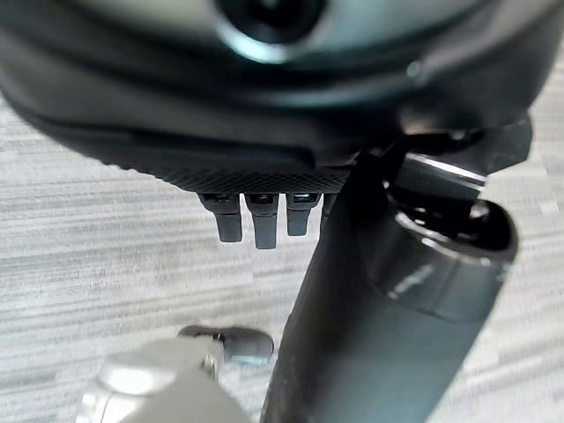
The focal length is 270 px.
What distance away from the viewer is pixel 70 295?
1.642ft

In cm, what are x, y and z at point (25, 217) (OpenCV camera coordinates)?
(-50.6, -0.9, 49.6)

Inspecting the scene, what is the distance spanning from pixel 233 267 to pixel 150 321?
18.7cm

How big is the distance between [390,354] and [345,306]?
1.5 cm

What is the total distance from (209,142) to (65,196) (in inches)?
24.38

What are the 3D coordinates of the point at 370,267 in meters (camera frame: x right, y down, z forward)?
(0.018, 0.011, 0.062)

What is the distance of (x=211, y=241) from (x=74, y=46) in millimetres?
541

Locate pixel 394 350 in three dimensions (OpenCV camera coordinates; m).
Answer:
(0.023, 0.030, 0.062)

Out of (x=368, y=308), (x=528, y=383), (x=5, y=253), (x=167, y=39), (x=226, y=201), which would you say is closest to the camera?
(x=167, y=39)

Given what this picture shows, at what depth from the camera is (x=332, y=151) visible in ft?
0.215

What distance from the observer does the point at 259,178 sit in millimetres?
83

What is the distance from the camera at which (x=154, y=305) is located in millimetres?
525

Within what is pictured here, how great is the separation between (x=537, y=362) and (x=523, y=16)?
3.150ft

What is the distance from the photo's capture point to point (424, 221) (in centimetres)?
6.0

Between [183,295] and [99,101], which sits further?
[183,295]

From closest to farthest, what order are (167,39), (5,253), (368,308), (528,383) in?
(167,39), (368,308), (5,253), (528,383)

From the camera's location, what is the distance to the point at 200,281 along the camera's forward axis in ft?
1.792

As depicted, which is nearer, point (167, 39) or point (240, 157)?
point (167, 39)

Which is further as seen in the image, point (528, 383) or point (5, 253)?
point (528, 383)

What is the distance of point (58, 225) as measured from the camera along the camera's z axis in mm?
507

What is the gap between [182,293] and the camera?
0.537 m

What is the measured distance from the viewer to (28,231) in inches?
19.51

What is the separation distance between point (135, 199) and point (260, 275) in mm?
297
